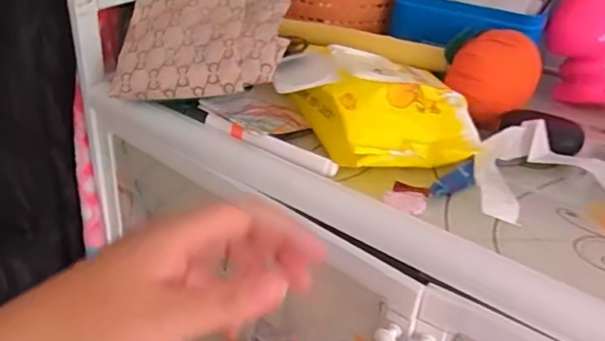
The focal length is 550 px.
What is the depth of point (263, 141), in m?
0.437
